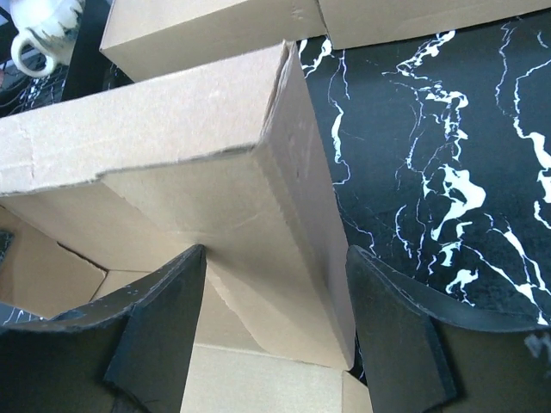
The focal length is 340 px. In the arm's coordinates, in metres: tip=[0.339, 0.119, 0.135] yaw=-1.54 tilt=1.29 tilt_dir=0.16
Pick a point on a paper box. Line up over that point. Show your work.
Paper box: pixel (139, 172)
Where the gripper would land: (274, 254)
Offset right in the image: about -0.026 m
Offset up in the image: about 0.019 m
Image right, in the arm's axes = (cos(yaw), sin(yaw)) = (cos(-1.54), sin(-1.54)) = (0.031, -1.000)
Image up, in the arm's axes = (-sin(yaw), cos(yaw)) = (1.000, 0.031)
Move = offset right * image right + offset up * image up = -0.026 * (0.031, -1.000) + 0.019 * (1.000, 0.031) = (0.018, 0.027) m
New position = tip + move = (0.339, 0.119) + (0.018, 0.027) = (0.357, 0.146) m
Distance to move = sqrt(0.018^2 + 0.027^2) = 0.032 m
Lined up before the move (within 0.02 m)? 0.032 >= 0.02, so no
